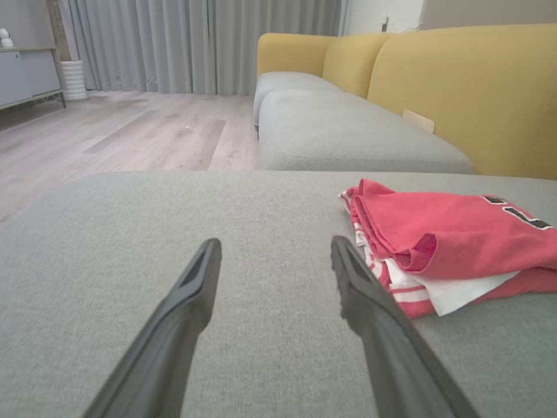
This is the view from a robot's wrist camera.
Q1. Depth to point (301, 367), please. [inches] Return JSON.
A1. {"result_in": 7.6}

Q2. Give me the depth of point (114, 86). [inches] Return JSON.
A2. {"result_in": 138.7}

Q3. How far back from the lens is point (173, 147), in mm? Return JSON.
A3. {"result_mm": 1733}

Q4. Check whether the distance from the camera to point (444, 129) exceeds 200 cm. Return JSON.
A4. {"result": false}

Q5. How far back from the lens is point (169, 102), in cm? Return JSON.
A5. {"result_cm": 301.2}

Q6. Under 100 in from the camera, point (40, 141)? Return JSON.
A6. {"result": true}

